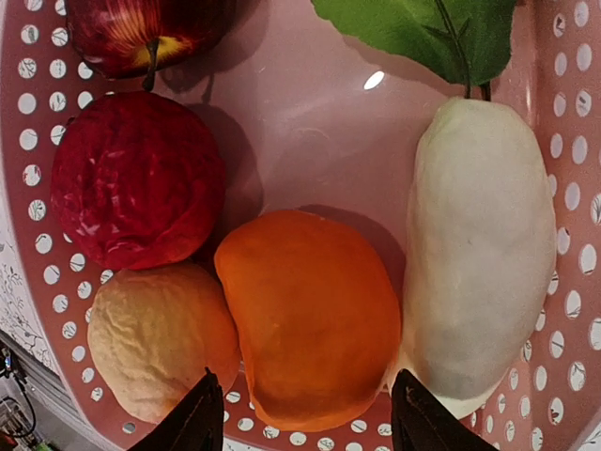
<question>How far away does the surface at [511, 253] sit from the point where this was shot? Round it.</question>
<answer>7cm</answer>
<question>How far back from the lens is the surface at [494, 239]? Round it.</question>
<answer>7cm</answer>
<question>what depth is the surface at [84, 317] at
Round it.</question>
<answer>13cm</answer>
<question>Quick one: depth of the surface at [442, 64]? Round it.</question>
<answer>8cm</answer>
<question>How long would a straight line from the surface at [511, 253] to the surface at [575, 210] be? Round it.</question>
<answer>3cm</answer>
